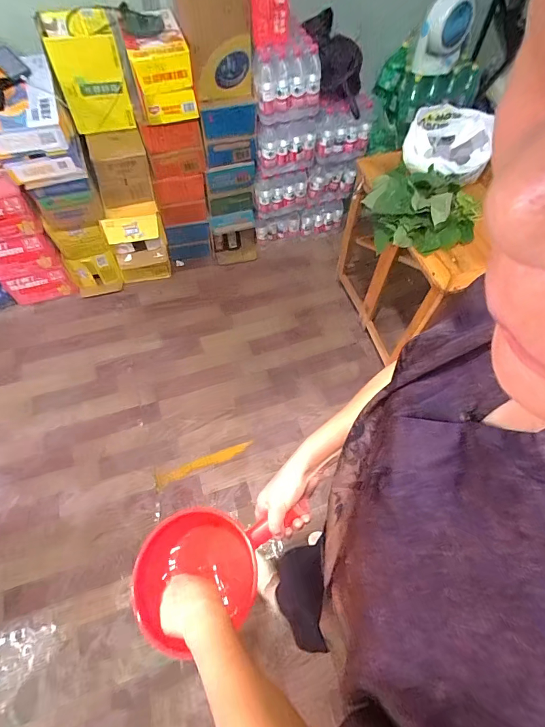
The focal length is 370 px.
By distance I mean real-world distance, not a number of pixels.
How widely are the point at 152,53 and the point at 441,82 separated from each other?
156.8cm

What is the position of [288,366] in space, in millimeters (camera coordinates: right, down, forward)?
(77, 14, 1775)

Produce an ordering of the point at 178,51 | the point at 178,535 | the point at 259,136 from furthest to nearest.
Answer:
the point at 259,136, the point at 178,51, the point at 178,535

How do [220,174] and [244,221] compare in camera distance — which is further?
[244,221]

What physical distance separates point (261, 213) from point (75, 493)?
5.175ft

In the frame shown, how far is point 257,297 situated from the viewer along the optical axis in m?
2.039

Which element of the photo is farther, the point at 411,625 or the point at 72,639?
the point at 72,639

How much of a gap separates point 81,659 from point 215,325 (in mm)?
1381

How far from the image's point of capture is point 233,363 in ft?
5.822

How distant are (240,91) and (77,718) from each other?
2.384m

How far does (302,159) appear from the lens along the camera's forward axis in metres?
1.796

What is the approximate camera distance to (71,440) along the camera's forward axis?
5.041ft

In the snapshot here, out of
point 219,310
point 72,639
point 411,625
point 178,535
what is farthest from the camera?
point 219,310

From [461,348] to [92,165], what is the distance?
1633 millimetres

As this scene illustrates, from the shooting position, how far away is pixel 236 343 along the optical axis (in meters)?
1.846

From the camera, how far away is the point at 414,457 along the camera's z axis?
0.276 m

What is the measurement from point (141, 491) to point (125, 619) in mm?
417

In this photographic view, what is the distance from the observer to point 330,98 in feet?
5.414

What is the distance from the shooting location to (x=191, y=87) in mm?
1450

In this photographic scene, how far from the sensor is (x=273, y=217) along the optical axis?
2013mm

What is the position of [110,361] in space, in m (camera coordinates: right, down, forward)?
(-0.756, -0.011, 1.714)

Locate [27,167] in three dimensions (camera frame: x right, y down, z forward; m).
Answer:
(-0.868, -0.694, 1.306)

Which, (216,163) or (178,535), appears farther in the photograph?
(216,163)
